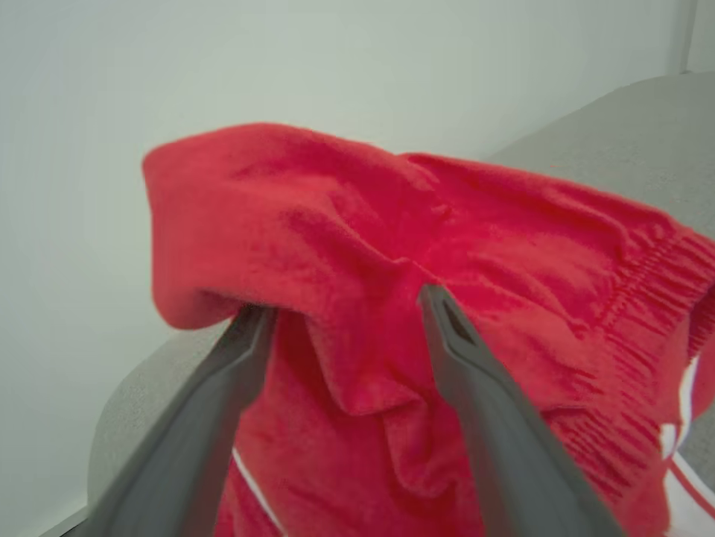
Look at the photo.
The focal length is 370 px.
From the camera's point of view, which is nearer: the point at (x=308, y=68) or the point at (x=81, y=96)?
point at (x=81, y=96)
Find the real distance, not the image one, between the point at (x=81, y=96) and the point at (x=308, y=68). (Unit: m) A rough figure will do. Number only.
0.25
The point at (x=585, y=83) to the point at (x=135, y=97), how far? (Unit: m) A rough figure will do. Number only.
0.79
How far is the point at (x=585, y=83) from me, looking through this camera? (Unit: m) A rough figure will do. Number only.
0.73
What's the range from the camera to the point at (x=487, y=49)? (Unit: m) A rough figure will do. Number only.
0.57
